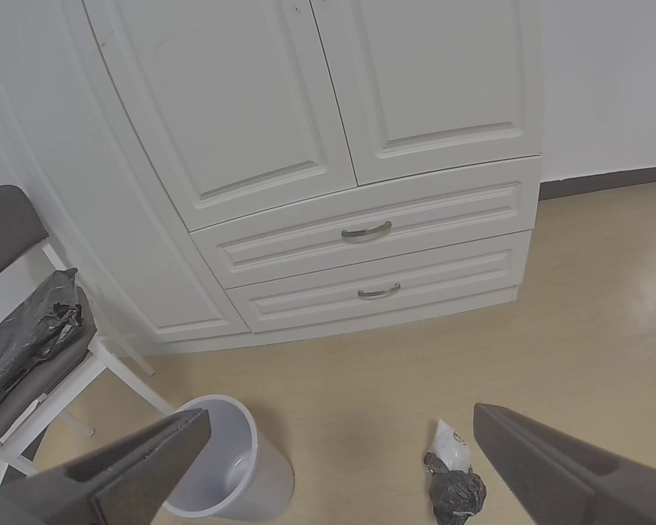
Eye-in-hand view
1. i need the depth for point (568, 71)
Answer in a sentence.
Point (568, 71) is at a depth of 30.4 in.
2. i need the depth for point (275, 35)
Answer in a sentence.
Point (275, 35) is at a depth of 15.5 in.
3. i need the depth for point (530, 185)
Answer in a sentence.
Point (530, 185) is at a depth of 20.8 in.
